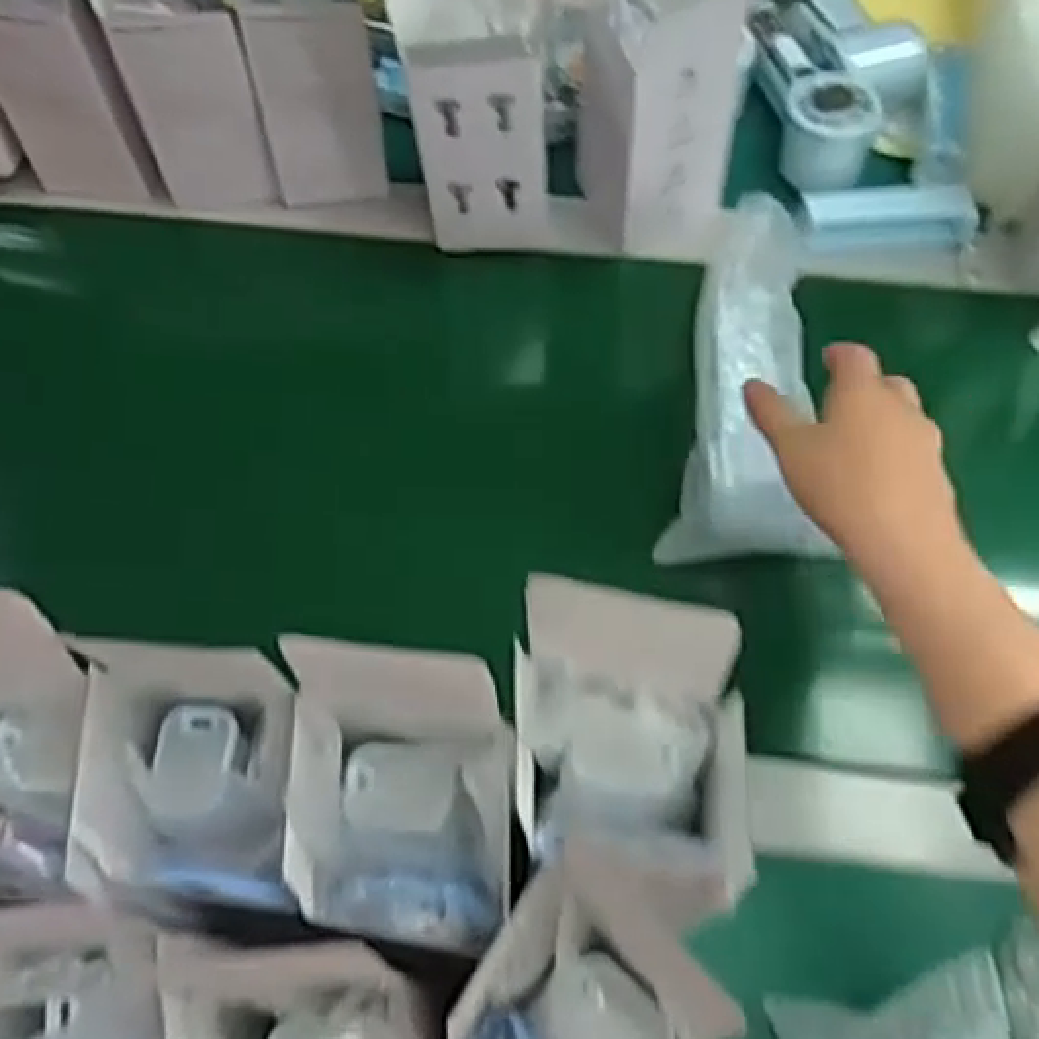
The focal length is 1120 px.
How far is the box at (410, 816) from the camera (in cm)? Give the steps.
Edges: (395, 648), (397, 943)
Real size ≈ 10.5 cm
Apparent size = √((397 − 395)² + (943 − 648)²) = 295 px
Depth = focal length × real size / apparent size = 1120 × 10.5 / 295 = 39.9 cm
